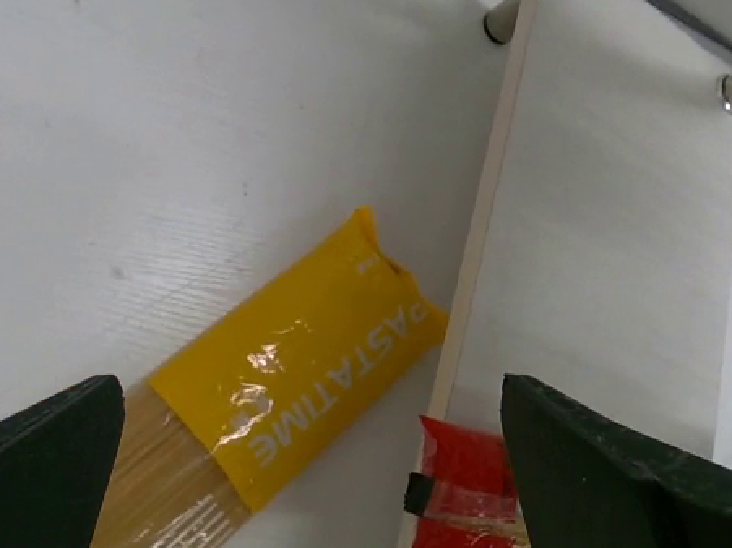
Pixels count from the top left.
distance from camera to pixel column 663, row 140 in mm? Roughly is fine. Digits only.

425

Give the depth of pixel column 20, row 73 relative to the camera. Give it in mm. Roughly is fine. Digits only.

295

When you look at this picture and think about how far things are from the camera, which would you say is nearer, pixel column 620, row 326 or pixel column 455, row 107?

pixel column 620, row 326

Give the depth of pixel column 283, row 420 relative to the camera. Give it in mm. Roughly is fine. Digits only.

299

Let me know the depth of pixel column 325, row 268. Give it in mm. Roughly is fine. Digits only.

338

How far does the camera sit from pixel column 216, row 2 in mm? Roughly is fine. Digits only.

357

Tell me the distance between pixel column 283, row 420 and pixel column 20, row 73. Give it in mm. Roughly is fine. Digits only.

205

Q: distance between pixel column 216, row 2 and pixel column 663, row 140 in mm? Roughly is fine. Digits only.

290

